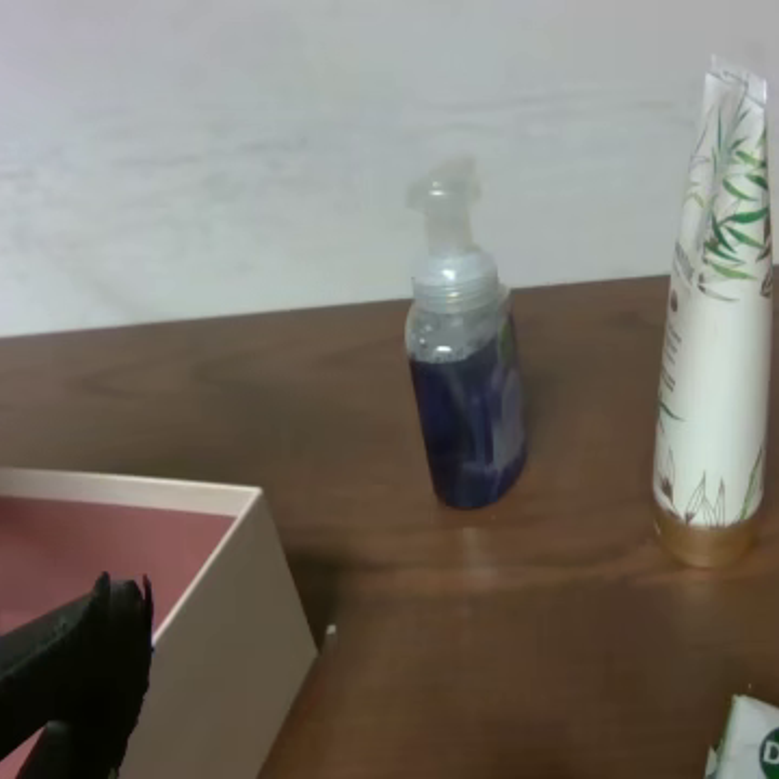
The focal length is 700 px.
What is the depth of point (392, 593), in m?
0.327
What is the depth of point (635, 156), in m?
0.540
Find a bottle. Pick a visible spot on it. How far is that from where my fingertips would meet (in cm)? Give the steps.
Where the fingertips would meet: pixel (489, 644), depth ≈ 9.5 cm
Bottle: pixel (461, 336), depth ≈ 32.6 cm
Forward = object depth − fingertip depth = 32.6 − 9.5 = 23.1 cm
Right of the fingertips ≈ -1.3 cm
Down from the fingertips ≈ -5.8 cm
Distance = √(forward² + right² + down²) = √(23.1² + (-1.3)² + (-5.8)²) = 23.9 cm
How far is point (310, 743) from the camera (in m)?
0.266
